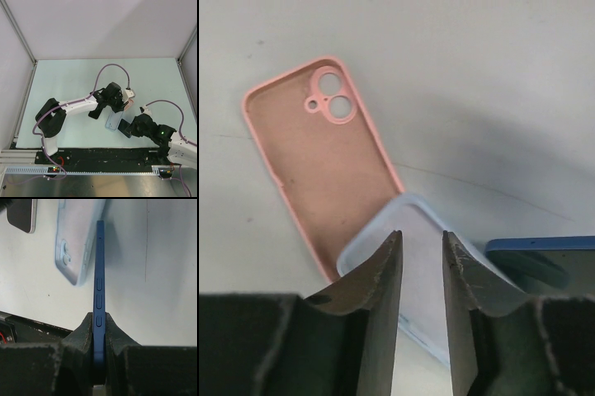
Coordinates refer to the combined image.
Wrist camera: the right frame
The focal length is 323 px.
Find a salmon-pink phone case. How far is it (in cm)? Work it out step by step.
Pixel: (325, 156)
Edges: (284, 74), (361, 227)
Size in pixels = sqrt((361 - 284)^2 + (227 - 74)^2) = 171 px
Physical size ≈ 11.6 cm
Distance from the camera = focal length * physical size / size in pixels = 323 * 11.6 / 171 = 21.9 cm
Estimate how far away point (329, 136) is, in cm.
22.2
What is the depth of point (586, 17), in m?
0.229
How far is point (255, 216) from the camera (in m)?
0.224
